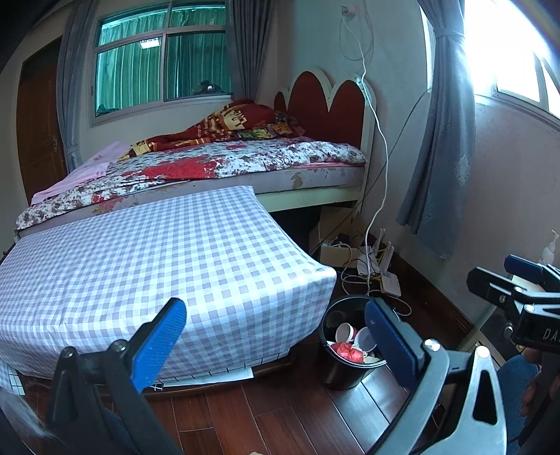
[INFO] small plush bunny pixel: Small plush bunny not found.
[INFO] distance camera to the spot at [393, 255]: 1.046m.
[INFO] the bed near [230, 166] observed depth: 0.823m.
